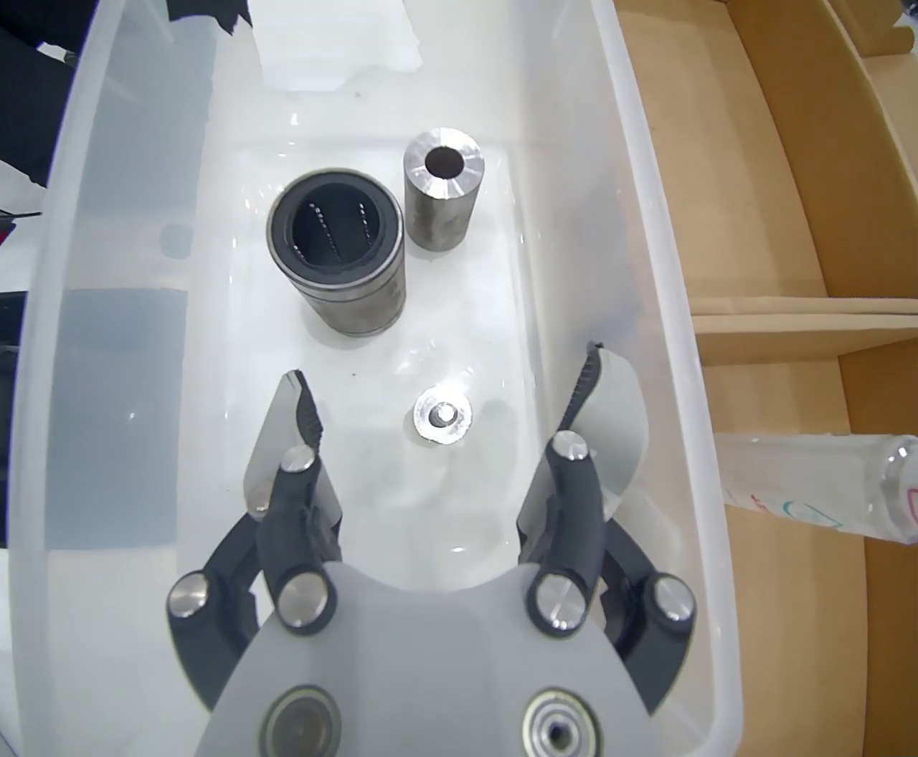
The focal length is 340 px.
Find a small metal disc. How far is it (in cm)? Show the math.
Location: (441, 411)
Edges: (415, 406), (470, 424)
Size in pixels = √((470 − 415)² + (424 − 406)²) = 58 px
Physical size ≈ 3.2 cm
Distance = focal length × physical size ÷ size in pixels = 340 × 3.2 ÷ 58 = 18.8 cm
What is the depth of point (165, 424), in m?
0.15
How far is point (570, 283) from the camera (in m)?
0.16
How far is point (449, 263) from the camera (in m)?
0.20
